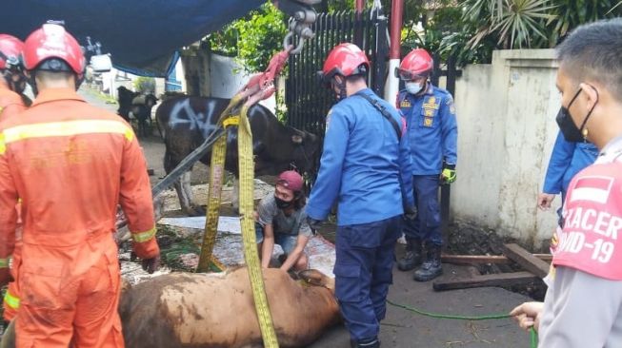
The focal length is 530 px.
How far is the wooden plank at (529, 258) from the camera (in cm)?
439.1
